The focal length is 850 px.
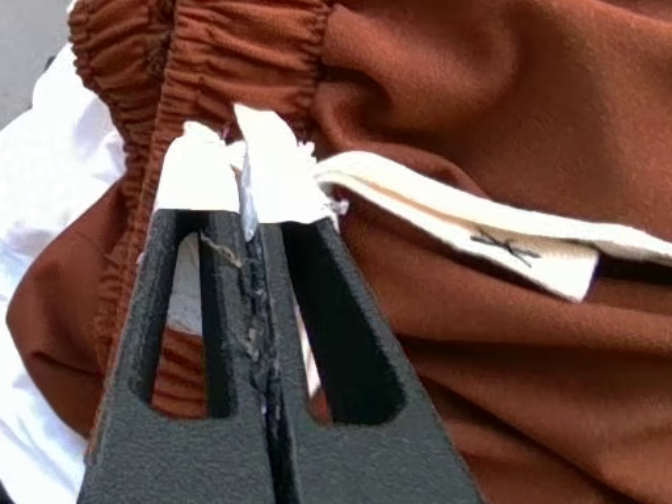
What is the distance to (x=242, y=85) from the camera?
203mm

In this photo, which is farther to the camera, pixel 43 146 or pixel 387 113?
pixel 43 146

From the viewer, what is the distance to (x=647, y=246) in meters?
0.193

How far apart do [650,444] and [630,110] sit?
7.7cm

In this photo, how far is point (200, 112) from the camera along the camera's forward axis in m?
0.205

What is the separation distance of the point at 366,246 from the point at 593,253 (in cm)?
4.8

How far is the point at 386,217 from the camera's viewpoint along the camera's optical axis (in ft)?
0.673

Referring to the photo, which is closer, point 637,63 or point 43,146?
point 637,63

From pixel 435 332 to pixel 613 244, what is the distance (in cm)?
4.2

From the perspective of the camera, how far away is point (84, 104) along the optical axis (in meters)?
0.298

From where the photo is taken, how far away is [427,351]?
0.712ft

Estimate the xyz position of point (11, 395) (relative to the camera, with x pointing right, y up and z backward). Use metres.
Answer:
(-0.130, -0.058, -0.331)

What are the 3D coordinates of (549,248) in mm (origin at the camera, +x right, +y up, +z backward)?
(45, 1, -199)

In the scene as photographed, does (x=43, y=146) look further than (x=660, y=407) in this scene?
Yes

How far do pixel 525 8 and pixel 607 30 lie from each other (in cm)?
1.7

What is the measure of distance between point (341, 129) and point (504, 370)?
6.8cm

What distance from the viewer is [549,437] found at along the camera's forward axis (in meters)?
0.216

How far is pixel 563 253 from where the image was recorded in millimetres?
198

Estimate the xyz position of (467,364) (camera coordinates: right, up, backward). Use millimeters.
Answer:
(30, -26, -215)

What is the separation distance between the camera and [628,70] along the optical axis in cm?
19.1

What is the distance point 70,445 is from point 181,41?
19.1cm
